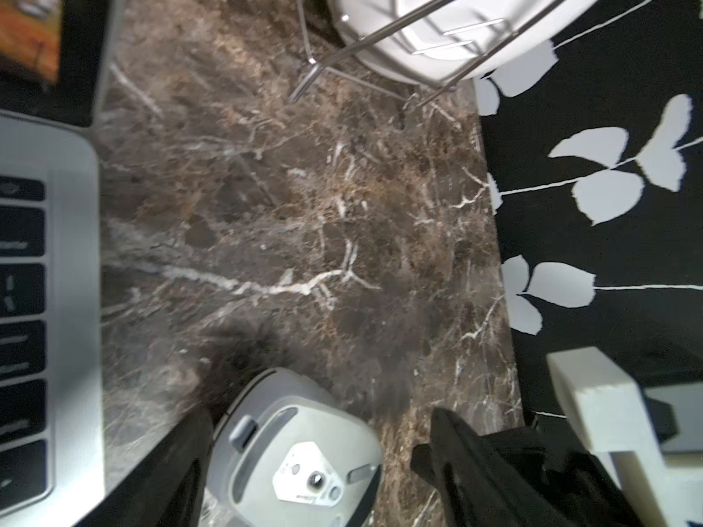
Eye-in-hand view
Cam view up-or-down from the gripper's centerline for the laptop seen at <7, 63>:
Up.
jaw tips to the laptop seen at <7, 63> forward along the tool axis:
0.040m.
left or right from the gripper to the laptop seen at <7, 63>:
Left.
